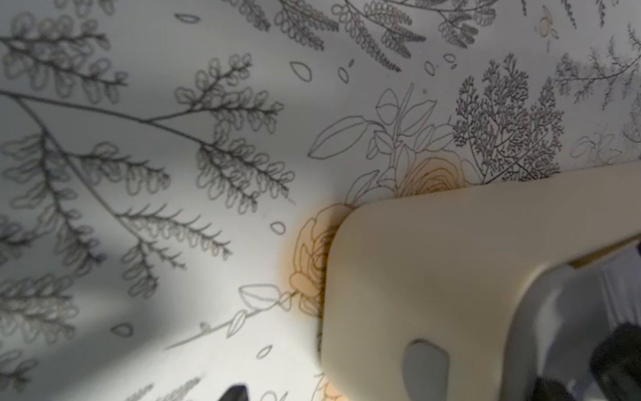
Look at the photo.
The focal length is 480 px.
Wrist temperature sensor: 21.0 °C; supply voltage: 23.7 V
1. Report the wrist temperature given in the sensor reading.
21.0 °C
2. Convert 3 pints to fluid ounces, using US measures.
48 US fluid ounces
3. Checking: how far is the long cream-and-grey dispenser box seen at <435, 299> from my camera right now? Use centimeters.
10.2
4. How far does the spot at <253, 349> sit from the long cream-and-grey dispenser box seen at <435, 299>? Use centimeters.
5.0
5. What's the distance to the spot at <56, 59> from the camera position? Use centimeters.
8.8
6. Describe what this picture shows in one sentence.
A cream-coloured object with rounded corners and a grey part rests on a white surface printed with plants and flowers.
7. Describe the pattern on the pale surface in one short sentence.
It has dark line drawings of leafy branches and flowers, with some orange tinting.
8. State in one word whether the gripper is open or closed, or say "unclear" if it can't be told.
Unclear
